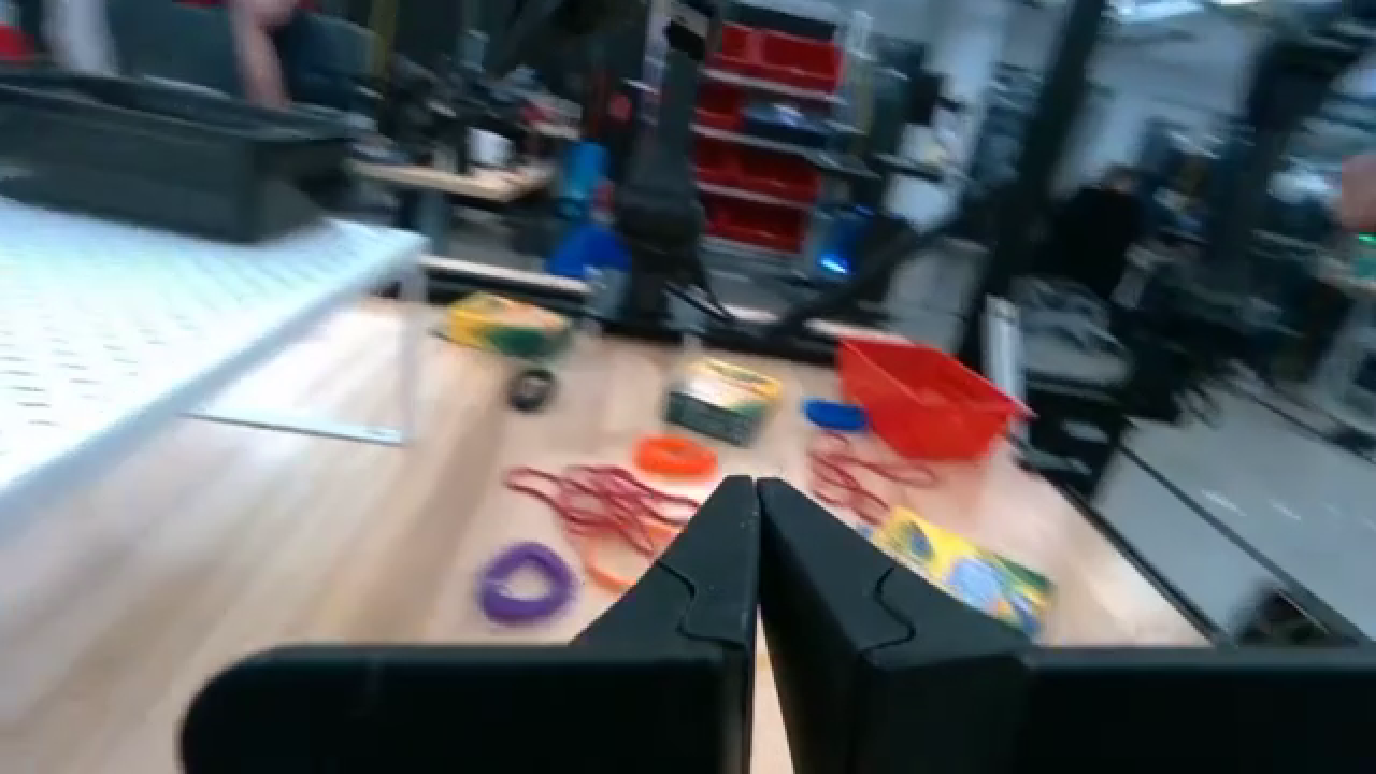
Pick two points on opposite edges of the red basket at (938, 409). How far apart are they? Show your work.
True size ≈ 16.2 cm
Edge pixels: (841, 343), (987, 449)
Size in the image = √((987 - 841)² + (449 - 343)²) = 180 px
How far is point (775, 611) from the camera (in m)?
0.089
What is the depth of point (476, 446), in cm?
47.1
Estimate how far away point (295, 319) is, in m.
0.269
